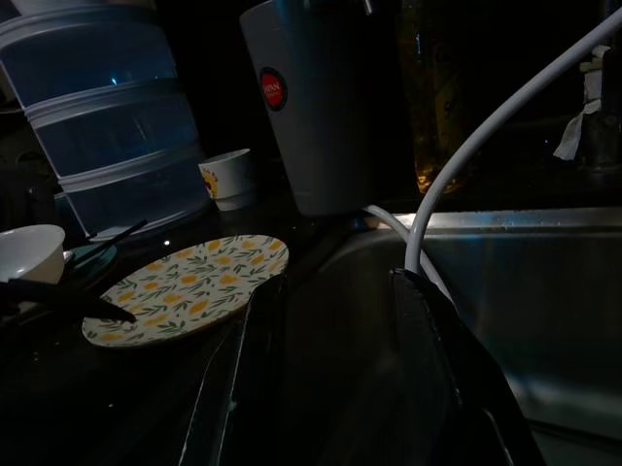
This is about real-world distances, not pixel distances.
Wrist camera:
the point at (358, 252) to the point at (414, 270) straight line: 14.1cm
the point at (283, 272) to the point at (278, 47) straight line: 23.2cm
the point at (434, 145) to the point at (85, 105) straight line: 45.5cm
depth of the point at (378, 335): 44.9cm
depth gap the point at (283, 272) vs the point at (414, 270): 4.8cm
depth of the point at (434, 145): 40.8cm
